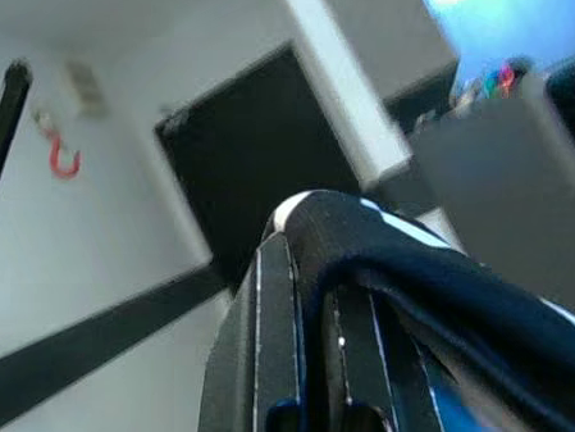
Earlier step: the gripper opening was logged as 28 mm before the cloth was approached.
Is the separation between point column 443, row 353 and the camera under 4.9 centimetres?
no
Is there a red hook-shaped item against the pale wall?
Yes, on the left.
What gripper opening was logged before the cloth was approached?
28 mm
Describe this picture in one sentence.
A tilted, blurry indoor view shows dark fabric with white stripes draped over a dark ridged object, with pale walls and a black panel behind it.
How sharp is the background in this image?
The background is blurry and out of focus.
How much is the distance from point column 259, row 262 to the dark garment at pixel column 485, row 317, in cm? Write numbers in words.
four centimetres
